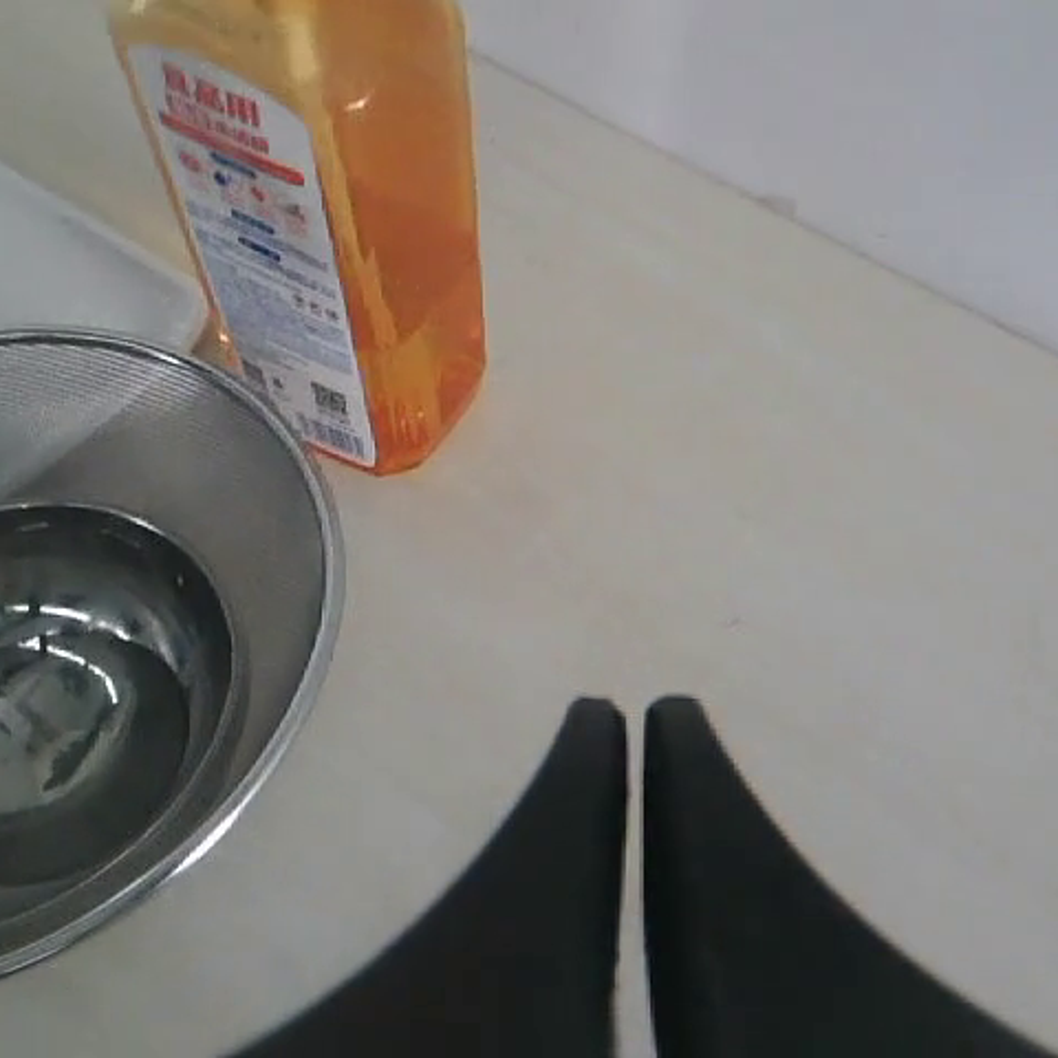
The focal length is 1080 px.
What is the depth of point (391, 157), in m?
0.342
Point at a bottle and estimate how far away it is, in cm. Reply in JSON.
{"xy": [307, 122], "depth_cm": 31.3}
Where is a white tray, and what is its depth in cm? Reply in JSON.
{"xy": [36, 263], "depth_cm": 50.1}
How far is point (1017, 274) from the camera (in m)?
0.508
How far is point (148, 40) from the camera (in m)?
0.317
